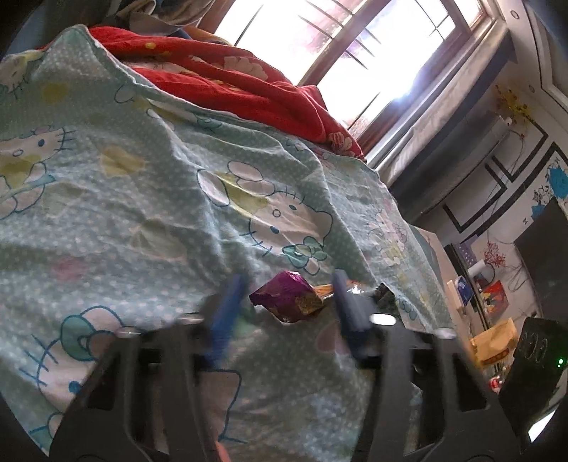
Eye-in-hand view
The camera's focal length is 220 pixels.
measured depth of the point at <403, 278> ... 25.5 cm.
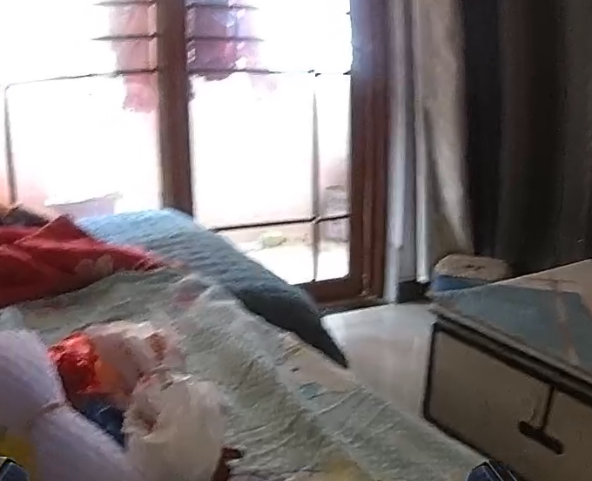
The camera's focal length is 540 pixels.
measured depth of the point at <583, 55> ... 197.4 cm.
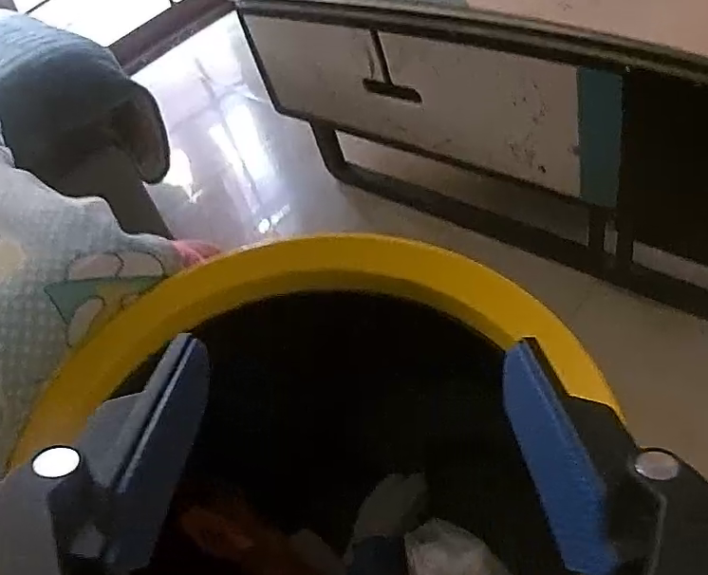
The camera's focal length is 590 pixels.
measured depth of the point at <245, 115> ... 143.9 cm.
